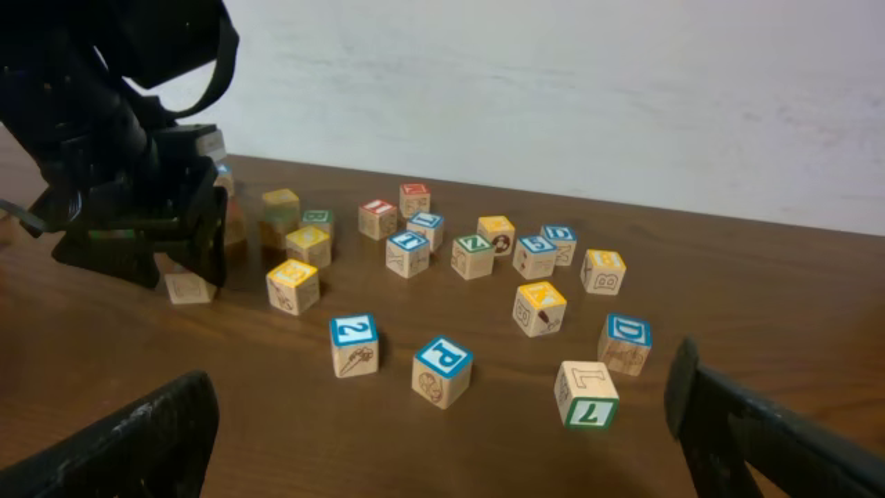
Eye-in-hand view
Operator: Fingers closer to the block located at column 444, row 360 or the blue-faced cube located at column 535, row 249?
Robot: the block
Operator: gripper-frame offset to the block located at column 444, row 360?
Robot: right 3 mm, down 117 mm, forward 164 mm
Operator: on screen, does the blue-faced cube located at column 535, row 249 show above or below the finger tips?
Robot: above
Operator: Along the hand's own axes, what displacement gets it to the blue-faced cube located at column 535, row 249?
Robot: right 90 mm, down 107 mm, forward 314 mm
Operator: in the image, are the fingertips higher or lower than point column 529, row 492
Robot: higher
